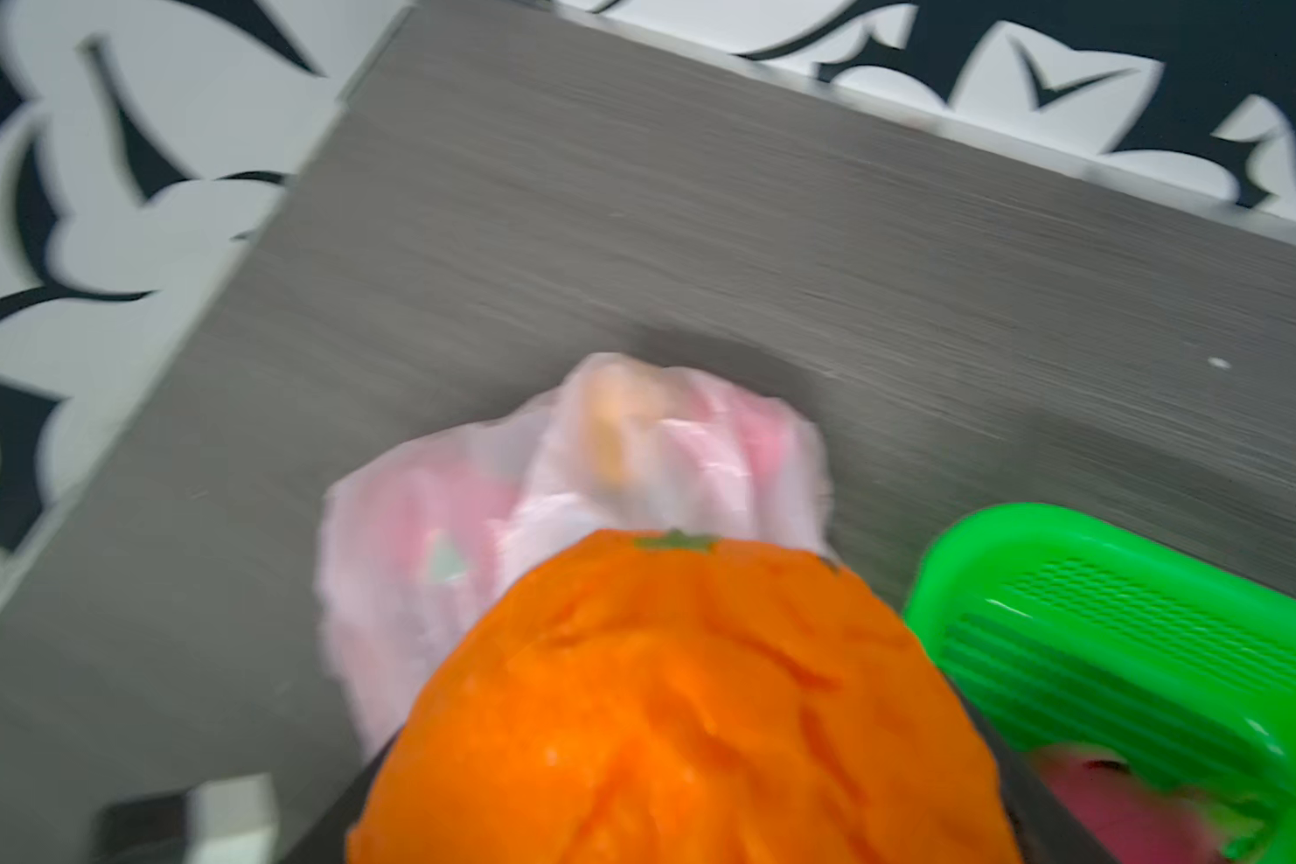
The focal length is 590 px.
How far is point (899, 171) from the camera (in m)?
0.467
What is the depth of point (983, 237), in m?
0.444
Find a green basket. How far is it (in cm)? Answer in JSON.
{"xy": [1096, 639], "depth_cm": 34.1}
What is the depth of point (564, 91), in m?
0.520
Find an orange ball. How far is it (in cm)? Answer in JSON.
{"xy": [688, 708], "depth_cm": 6.2}
